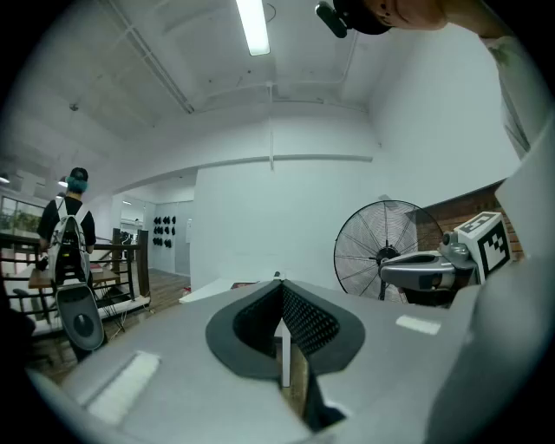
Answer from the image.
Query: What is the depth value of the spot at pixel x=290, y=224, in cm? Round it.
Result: That's 130 cm.
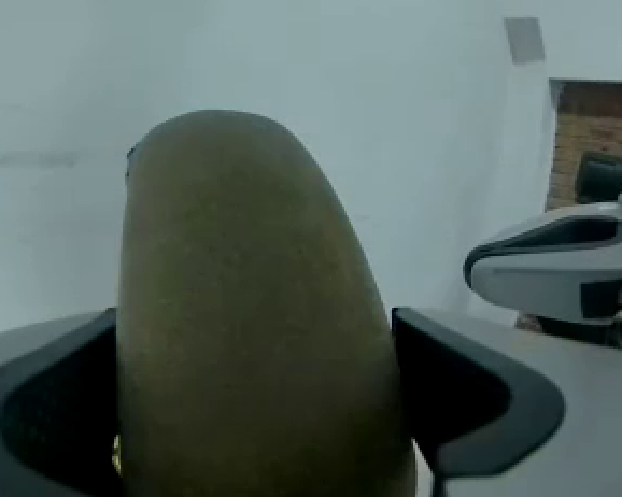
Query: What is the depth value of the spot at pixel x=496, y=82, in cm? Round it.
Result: That's 110 cm.
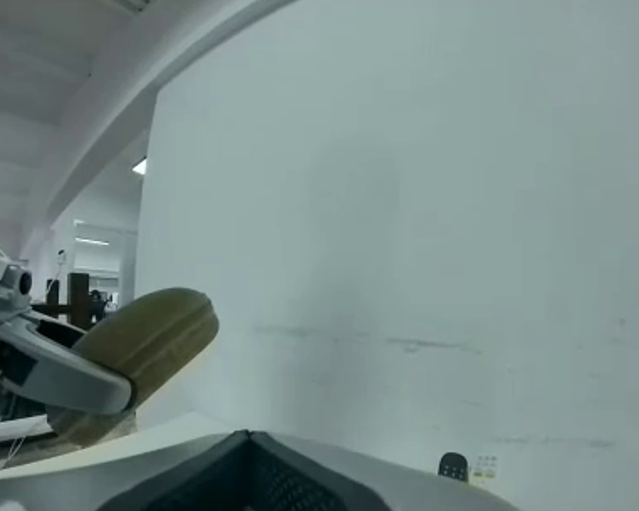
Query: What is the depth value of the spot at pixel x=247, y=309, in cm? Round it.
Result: That's 57 cm.
